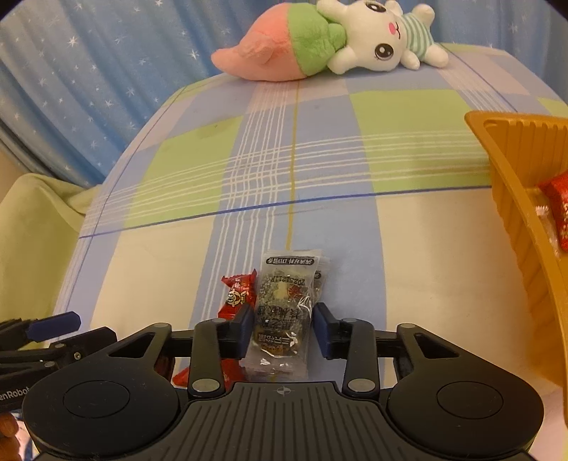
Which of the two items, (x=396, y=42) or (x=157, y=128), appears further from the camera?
(x=157, y=128)

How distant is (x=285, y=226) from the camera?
0.725 ft

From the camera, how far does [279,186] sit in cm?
24.6

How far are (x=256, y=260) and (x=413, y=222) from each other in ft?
0.419

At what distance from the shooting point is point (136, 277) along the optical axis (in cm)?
24.7

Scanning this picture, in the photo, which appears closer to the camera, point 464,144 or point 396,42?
point 464,144

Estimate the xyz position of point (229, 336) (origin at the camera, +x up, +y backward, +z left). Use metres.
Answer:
(-0.035, -0.096, 0.021)

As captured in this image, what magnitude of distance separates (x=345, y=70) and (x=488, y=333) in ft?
1.215

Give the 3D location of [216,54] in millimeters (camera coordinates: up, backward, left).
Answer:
(361, -397, 128)

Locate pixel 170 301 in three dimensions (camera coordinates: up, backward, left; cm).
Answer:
(-4.9, -21.7, 10.0)

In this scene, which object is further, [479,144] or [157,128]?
[157,128]

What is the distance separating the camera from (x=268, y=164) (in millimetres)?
268

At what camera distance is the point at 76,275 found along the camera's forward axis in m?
0.291

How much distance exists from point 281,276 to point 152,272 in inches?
6.29

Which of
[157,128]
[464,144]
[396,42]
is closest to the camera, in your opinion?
[464,144]

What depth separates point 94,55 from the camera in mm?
462

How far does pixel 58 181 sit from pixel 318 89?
1193 millimetres

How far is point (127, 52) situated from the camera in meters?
0.484

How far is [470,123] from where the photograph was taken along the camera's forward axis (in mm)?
138

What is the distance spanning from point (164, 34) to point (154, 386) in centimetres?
73.3

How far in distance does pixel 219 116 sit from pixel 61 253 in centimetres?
105.9

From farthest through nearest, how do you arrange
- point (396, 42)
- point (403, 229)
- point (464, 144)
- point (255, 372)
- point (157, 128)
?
1. point (157, 128)
2. point (396, 42)
3. point (464, 144)
4. point (403, 229)
5. point (255, 372)

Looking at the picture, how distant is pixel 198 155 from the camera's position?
32.4 centimetres
